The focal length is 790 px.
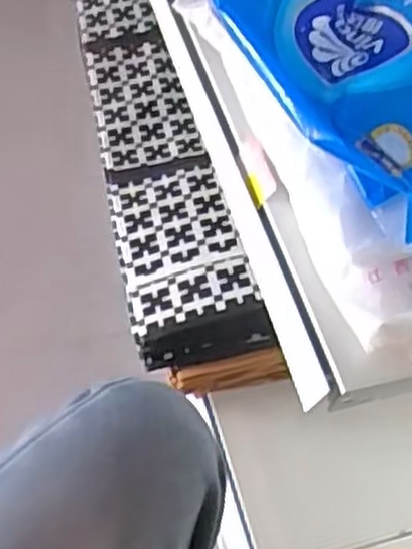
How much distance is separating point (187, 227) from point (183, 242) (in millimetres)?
26

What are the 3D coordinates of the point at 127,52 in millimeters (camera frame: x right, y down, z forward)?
(-130, -370, 1308)

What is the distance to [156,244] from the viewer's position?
1.027 meters

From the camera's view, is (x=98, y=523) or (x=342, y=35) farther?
(x=342, y=35)

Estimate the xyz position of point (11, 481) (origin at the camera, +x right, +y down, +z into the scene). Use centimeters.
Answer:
(-10.3, 11.0, 43.5)

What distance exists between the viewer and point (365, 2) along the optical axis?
0.635m

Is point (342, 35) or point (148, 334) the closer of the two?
point (342, 35)

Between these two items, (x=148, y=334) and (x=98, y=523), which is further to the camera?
(x=148, y=334)

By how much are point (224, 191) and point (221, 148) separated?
9.7 cm

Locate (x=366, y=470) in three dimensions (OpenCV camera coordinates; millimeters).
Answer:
(199, 242, 995)

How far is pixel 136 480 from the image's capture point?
438 mm

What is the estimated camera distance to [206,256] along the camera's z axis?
3.234ft

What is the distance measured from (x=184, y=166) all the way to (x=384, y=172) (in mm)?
616

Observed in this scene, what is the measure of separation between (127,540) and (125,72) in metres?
0.969

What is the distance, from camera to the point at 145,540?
0.433 metres

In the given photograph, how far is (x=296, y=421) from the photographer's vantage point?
1.001 metres

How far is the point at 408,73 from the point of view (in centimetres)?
57.6

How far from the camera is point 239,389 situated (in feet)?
3.306

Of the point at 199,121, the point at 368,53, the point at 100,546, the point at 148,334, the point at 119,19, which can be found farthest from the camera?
the point at 119,19

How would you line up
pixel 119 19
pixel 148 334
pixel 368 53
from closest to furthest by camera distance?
pixel 368 53, pixel 148 334, pixel 119 19

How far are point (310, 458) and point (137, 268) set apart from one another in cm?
32.1

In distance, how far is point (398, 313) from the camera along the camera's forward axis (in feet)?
1.922

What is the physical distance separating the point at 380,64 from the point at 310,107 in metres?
0.069
